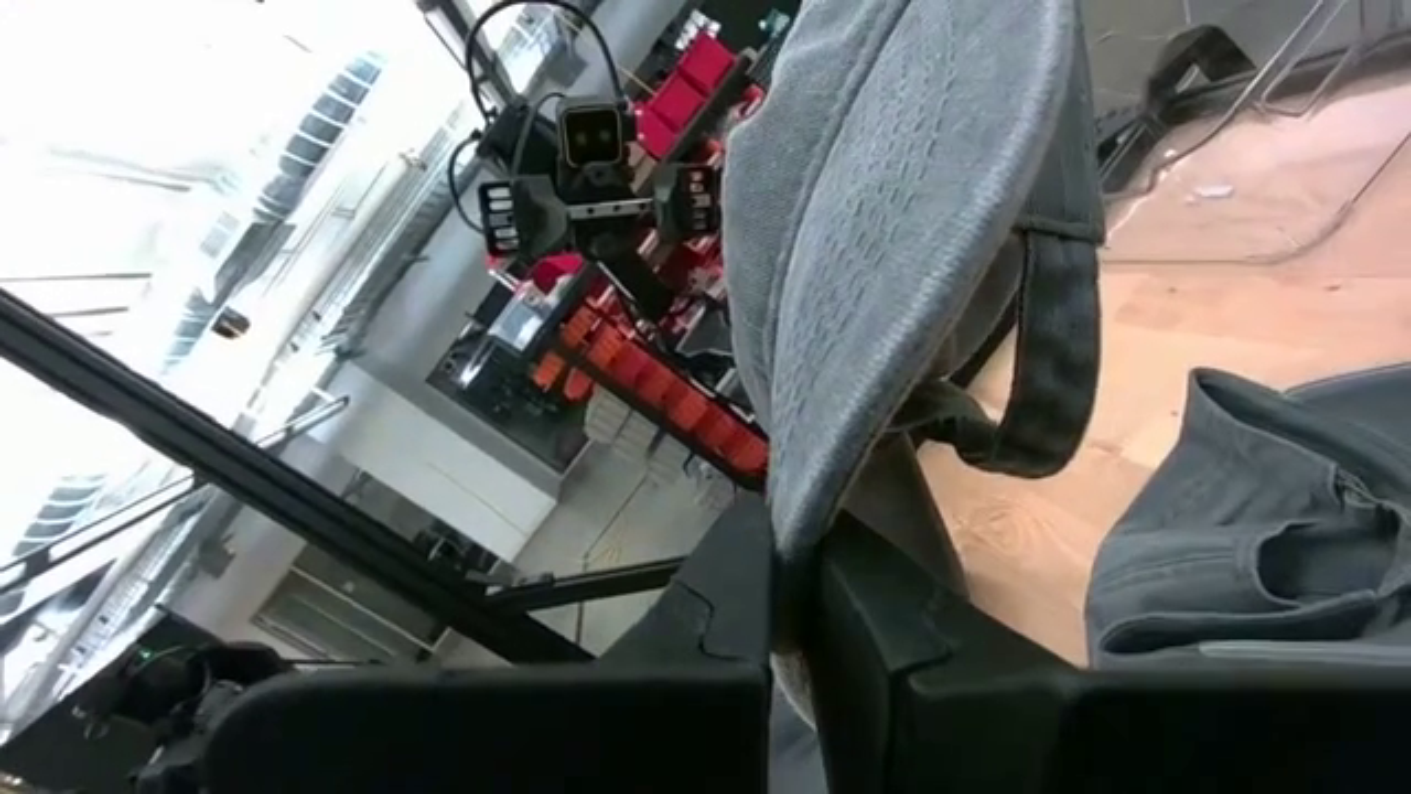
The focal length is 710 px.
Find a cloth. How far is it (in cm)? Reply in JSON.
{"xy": [929, 102], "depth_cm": 9.3}
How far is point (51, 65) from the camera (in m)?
2.535
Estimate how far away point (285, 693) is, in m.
0.035
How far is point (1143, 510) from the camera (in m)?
0.389
